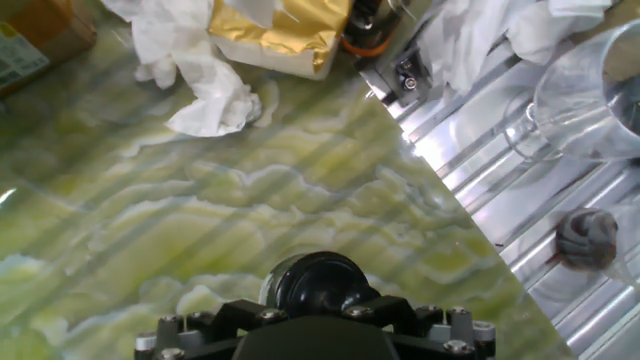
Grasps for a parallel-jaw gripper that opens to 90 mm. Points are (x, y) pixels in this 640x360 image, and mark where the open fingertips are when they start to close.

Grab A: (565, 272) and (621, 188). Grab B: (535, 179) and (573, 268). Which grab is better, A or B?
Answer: A

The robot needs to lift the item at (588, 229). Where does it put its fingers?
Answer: [[591, 196], [605, 286]]

